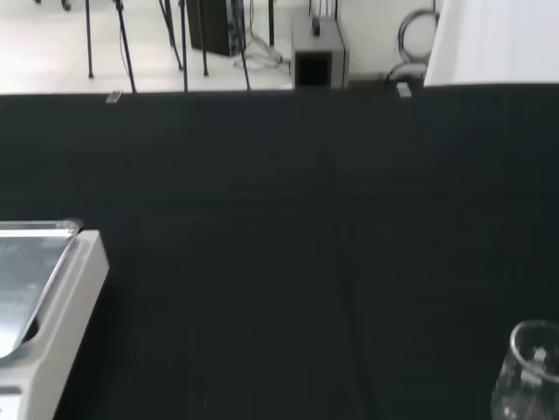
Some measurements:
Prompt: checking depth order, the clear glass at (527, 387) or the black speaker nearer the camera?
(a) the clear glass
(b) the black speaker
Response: (a)

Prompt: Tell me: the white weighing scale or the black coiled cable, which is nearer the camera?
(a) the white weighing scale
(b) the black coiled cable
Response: (a)

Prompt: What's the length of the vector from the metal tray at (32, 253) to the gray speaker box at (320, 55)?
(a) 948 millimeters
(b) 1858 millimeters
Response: (b)

